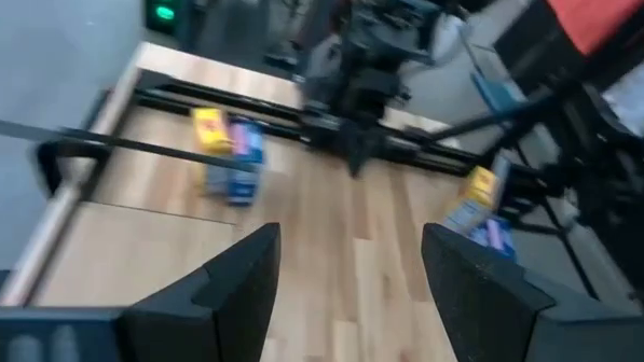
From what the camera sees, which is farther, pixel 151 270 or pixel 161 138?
pixel 161 138

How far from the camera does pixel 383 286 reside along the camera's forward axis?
1.868ft

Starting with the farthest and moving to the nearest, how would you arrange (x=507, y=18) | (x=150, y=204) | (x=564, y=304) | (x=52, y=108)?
(x=507, y=18) → (x=52, y=108) → (x=150, y=204) → (x=564, y=304)

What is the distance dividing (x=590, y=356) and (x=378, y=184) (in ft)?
2.151

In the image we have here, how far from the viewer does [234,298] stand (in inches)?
2.57

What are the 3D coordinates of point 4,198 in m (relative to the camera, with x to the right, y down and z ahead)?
(-1.122, 0.063, 1.229)

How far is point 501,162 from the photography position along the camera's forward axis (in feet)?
2.466

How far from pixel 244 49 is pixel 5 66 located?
1.100 m

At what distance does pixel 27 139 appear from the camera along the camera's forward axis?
4.533 ft

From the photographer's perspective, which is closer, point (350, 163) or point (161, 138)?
point (350, 163)

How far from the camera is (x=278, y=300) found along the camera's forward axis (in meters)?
0.499

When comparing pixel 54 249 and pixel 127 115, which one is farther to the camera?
pixel 127 115

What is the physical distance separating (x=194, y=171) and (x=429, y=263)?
535 mm

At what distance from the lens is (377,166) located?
0.730 m

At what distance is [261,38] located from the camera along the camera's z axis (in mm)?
2147

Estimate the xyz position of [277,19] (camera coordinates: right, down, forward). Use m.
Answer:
(-0.295, -1.072, 2.309)

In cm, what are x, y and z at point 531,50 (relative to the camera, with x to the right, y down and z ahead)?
(194.8, -122.0, 320.0)

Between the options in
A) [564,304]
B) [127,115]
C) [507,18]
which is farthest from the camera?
[507,18]

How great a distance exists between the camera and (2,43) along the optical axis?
1.612 meters

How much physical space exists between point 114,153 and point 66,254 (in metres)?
0.195

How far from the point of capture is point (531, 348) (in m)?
0.060

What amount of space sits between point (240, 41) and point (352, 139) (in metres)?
1.823

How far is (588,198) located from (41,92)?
6.723 feet
